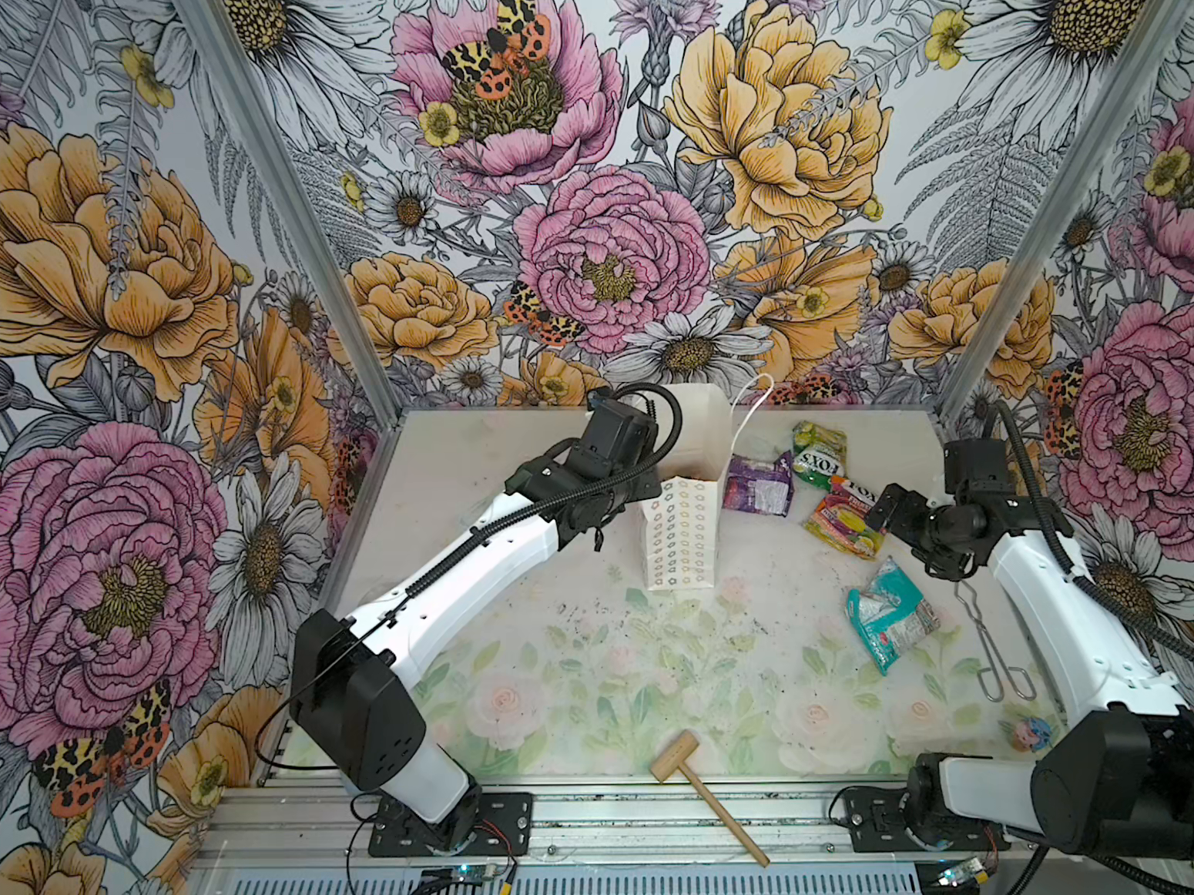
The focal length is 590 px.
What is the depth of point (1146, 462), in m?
0.789
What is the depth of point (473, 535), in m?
0.509
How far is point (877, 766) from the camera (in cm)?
80.5
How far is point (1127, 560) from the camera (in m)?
0.822
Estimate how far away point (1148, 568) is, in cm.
78.9
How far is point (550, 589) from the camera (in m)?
0.972
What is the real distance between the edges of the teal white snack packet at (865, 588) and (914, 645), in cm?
10.5
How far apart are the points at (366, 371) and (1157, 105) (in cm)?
131.8
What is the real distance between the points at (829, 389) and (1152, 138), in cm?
61.6
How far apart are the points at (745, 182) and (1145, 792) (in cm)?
86.6
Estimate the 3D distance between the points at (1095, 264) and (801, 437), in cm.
52.2
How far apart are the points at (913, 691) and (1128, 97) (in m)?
0.878
